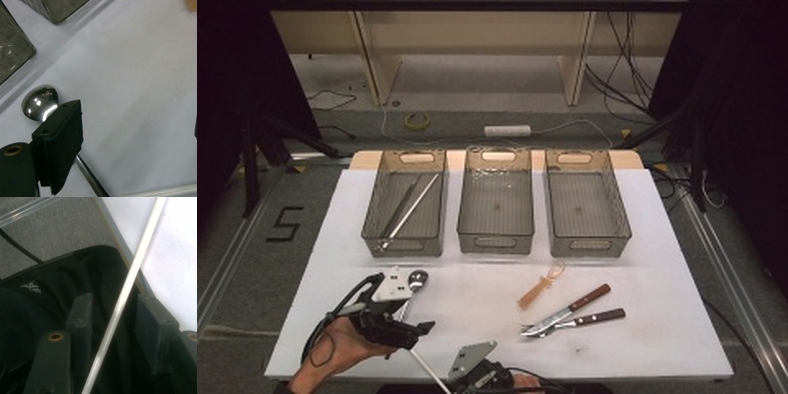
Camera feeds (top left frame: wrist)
- Hey, which is nearer the camera, the point at x=73, y=52 or the steel ladle at x=39, y=102?
- the steel ladle at x=39, y=102
- Hey, which is nearer the camera, the point at x=100, y=123 or the point at x=171, y=179?
- the point at x=171, y=179
- Hey, which is nearer the camera, the point at x=121, y=155 or the point at x=113, y=73?
- the point at x=121, y=155
- Estimate the distance from the camera to the point at x=180, y=99.
- 172 millimeters
